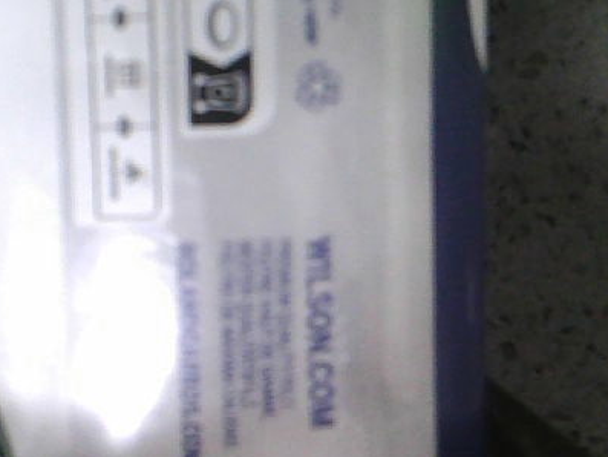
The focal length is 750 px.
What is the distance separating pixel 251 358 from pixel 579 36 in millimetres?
92

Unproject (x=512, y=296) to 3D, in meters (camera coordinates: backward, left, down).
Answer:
(-0.141, -0.037, 0.012)

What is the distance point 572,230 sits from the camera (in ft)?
0.456

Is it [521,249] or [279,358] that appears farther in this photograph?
[521,249]

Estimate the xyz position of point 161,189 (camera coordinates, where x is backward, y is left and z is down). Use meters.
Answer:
(-0.073, 0.014, -0.004)

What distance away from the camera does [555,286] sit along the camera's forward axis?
0.460ft

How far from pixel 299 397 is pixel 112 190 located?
1.11 inches

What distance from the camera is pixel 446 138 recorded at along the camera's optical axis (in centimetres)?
8.0

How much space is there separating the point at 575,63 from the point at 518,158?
0.060 feet

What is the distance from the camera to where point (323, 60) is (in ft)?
0.244

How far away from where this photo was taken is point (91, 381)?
0.248ft

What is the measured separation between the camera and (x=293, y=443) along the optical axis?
0.253ft

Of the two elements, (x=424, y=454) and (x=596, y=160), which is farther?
(x=596, y=160)

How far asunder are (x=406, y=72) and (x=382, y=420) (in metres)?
0.036

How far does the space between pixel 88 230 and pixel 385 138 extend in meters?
0.031

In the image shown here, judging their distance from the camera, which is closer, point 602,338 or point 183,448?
point 183,448

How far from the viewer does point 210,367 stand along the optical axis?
7.5 cm

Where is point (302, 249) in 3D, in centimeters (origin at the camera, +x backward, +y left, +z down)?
(-7.5, 0.0, 0.2)

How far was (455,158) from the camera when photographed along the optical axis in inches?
3.20

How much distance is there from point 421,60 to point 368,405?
0.117 feet

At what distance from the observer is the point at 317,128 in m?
0.075
